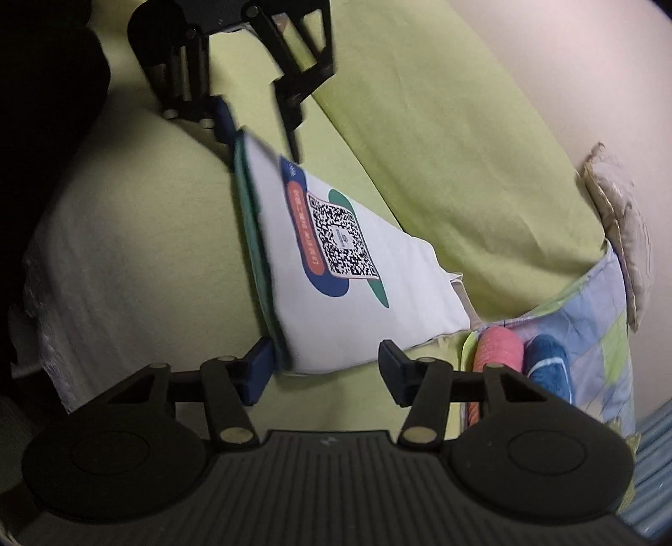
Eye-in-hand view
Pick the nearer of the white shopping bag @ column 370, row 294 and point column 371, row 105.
white shopping bag @ column 370, row 294
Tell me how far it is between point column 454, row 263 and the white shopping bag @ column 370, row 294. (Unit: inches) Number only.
16.9
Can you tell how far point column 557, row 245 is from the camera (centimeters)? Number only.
51.3
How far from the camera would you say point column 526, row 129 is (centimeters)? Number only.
51.1
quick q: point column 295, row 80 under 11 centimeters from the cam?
No.
